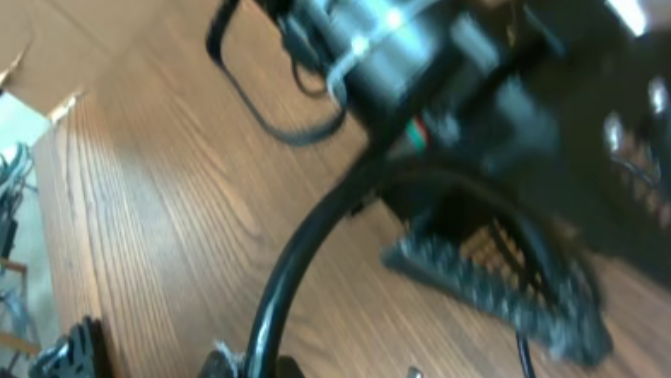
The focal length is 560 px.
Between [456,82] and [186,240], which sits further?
[186,240]

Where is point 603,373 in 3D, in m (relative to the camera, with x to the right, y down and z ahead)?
(0.154, 0.107, 0.343)

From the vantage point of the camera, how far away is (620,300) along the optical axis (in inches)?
14.06

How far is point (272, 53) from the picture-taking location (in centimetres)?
62.1

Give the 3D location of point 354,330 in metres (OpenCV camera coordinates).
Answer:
(0.013, 0.107, 0.424)

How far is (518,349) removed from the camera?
369 mm

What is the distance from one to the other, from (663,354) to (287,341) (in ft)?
0.818

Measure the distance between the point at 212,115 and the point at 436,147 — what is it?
1.620 ft

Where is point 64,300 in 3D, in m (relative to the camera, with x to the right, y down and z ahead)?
(-0.310, 0.127, 0.601)

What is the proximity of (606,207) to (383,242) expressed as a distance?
311 millimetres

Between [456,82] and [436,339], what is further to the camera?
[436,339]

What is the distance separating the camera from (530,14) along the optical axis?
0.487ft

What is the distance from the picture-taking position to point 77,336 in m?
0.536

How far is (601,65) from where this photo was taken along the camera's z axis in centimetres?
14.5

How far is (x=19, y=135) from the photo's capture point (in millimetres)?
2726

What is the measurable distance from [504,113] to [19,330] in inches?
88.25

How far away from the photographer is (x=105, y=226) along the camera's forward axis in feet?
2.054

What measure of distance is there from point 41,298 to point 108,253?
1.646 meters

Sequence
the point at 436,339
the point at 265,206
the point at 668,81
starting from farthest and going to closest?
the point at 265,206, the point at 436,339, the point at 668,81

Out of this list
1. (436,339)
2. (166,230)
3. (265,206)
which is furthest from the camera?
(166,230)

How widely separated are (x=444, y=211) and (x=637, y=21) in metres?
0.076

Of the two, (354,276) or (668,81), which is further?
(354,276)

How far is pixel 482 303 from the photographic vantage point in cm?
19.6
